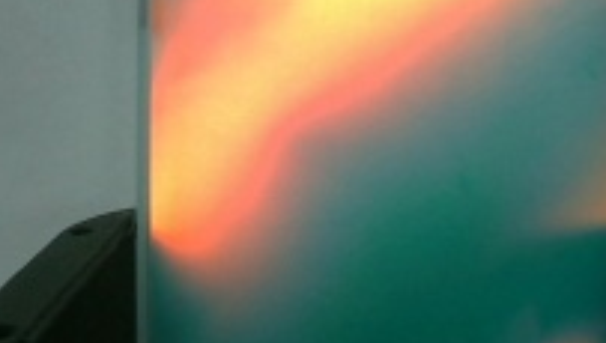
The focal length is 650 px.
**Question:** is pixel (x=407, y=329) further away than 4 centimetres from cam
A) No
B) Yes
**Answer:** B

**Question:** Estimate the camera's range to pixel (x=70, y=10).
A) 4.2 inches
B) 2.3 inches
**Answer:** A

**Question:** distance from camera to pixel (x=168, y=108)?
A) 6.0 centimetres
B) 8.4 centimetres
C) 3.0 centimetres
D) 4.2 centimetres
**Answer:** B

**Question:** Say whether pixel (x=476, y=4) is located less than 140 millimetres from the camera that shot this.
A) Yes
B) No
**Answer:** A

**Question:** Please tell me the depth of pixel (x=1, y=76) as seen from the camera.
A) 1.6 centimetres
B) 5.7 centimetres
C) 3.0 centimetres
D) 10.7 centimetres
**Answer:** D

